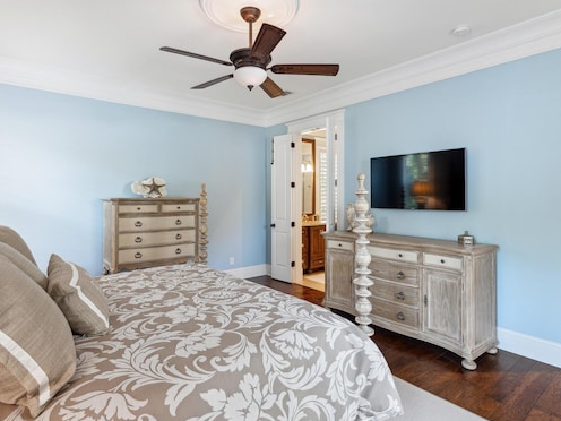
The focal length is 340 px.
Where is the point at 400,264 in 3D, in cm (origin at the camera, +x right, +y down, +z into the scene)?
(111, 50, 319)

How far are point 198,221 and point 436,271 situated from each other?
289 cm

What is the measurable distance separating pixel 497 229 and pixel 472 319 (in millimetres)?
883

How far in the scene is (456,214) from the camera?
132 inches

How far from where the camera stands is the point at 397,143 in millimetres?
3812

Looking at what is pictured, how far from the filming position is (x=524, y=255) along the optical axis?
294 centimetres

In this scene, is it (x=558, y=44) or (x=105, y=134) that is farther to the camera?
(x=105, y=134)

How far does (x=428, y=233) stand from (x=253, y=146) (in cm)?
306

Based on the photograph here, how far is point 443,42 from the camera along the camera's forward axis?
3106 mm

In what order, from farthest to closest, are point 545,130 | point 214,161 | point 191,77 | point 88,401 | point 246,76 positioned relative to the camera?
point 214,161 → point 191,77 → point 545,130 → point 246,76 → point 88,401

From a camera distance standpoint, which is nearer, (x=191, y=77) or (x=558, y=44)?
(x=558, y=44)

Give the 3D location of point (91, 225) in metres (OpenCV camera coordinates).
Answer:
(-2.28, 0.18, 4.02)

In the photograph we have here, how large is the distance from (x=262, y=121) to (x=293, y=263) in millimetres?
2357

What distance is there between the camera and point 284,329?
1.53 m

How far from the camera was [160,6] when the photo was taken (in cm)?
246

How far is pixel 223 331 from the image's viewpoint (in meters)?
1.51

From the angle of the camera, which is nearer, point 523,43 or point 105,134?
point 523,43

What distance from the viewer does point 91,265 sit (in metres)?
4.03

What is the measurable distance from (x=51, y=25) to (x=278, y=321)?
2995 mm

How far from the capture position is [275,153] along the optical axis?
5421 millimetres

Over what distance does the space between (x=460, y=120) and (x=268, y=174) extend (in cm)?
303

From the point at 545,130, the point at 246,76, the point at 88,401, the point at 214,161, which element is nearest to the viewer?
the point at 88,401

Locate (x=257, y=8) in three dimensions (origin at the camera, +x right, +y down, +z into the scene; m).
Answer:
(-0.17, -1.46, 2.42)
